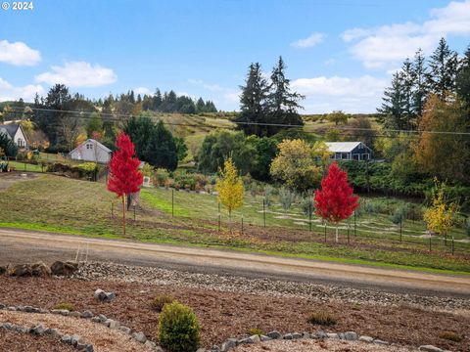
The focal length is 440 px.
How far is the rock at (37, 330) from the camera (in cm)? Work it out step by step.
Endpoints: (29, 330), (44, 330)
Physical span ~ 38.6 cm
Span in the image = 44 - 29 = 15 px
Distance = focal length * physical span / span in the image = 440 * 38.6 / 15 = 1132.3 cm
